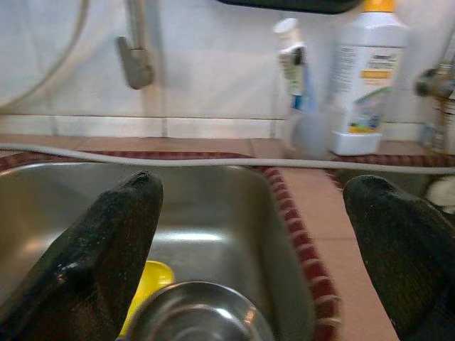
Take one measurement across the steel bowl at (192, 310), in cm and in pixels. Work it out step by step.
Real span ≈ 14.3 cm
Edge pixels: (138, 310), (258, 310)
Span in the image = 258 - 138 = 120 px
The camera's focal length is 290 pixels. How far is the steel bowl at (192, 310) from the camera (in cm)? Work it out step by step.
Depth = focal length * real span / span in the image = 290 * 14.3 / 120 = 34.6 cm
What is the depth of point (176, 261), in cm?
44.1
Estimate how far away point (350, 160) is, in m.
0.43
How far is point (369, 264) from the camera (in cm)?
8.4
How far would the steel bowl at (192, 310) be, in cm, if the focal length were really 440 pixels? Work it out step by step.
Depth = focal length * real span / span in the image = 440 * 14.3 / 120 = 52.4 cm
